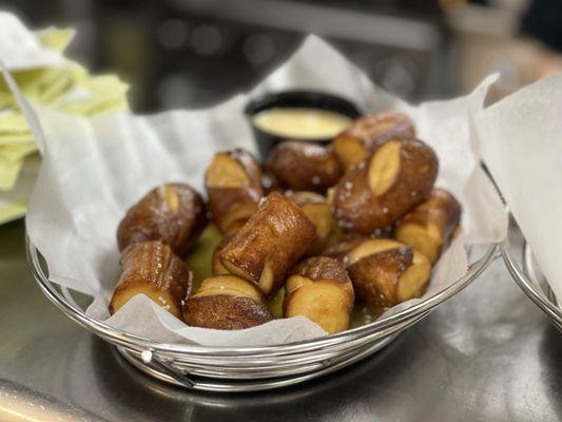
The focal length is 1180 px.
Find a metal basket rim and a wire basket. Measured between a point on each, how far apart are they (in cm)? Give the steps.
Metal basket rim: pixel (247, 350), depth ≈ 50.5 cm
Wire basket: pixel (254, 359), depth ≈ 51.2 cm
Offset across the image ≈ 0.5 cm
Depth offset = 51.2 − 50.5 = 0.7 cm
Distance = √(offset across the image² + depth offset²) = √(0.5² + 0.7²) = 0.9 cm
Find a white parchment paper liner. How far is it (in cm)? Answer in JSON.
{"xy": [182, 154], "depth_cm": 73.0}
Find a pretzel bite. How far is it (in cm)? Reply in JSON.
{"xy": [385, 187], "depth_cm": 61.4}
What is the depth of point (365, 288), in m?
0.578
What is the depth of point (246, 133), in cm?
75.7
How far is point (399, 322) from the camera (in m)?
0.528
